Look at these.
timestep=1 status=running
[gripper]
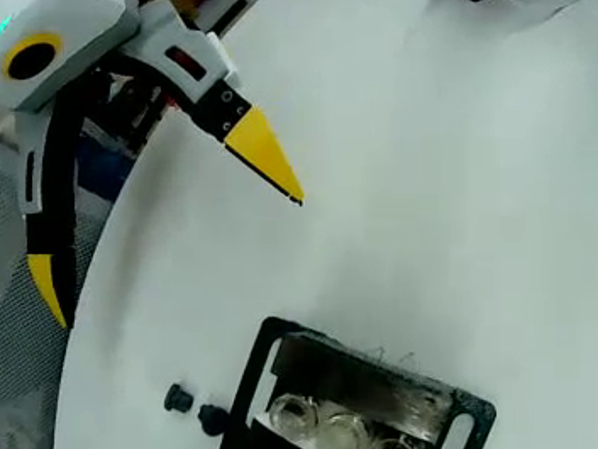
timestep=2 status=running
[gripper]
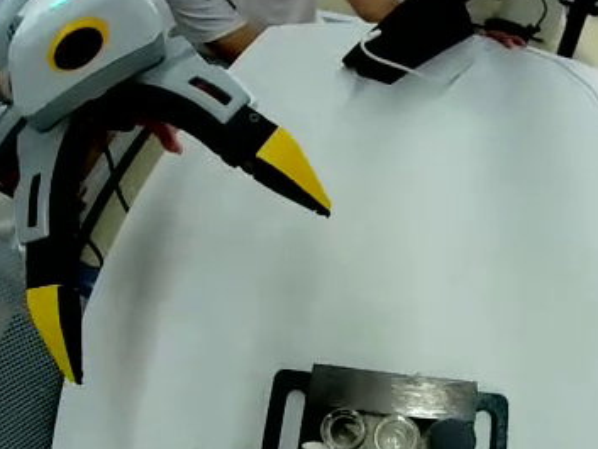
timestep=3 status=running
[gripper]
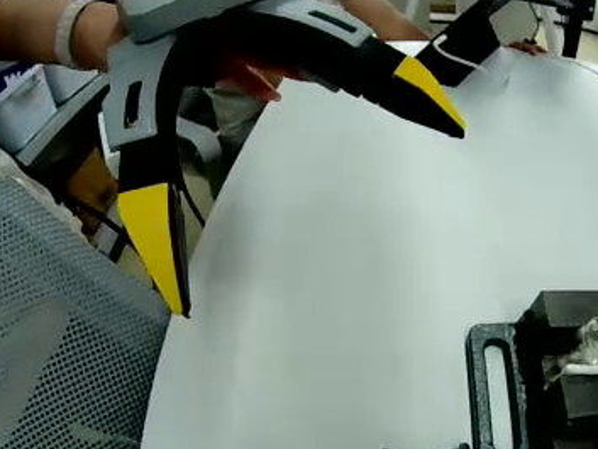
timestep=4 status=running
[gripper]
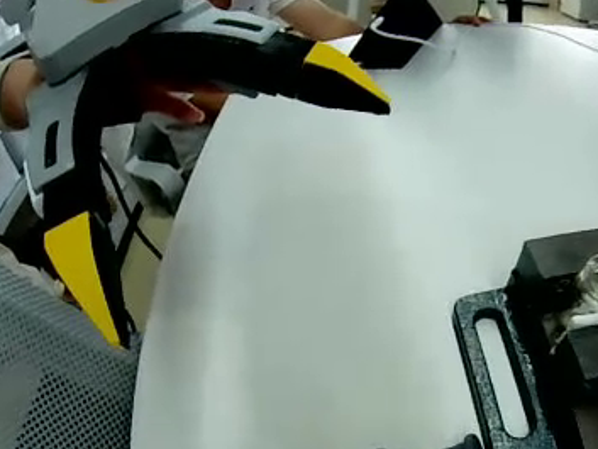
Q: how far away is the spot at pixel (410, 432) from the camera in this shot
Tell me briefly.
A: Looks like 12.1 cm.
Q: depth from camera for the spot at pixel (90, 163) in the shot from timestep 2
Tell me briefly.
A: I'd estimate 141.8 cm.
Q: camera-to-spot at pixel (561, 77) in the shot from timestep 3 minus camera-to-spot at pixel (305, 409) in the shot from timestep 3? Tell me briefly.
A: 21.7 cm more distance.
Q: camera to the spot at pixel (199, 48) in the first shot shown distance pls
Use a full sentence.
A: The camera is 15.2 cm from the spot at pixel (199, 48) in the first shot shown.
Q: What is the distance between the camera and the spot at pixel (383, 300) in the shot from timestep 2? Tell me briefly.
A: Estimated at 21.8 cm.
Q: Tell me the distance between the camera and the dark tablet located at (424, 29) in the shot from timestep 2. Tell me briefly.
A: Roughly 36.5 cm from the viewpoint.
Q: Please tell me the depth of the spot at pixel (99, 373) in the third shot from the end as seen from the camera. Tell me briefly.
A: Approximately 22.5 cm.
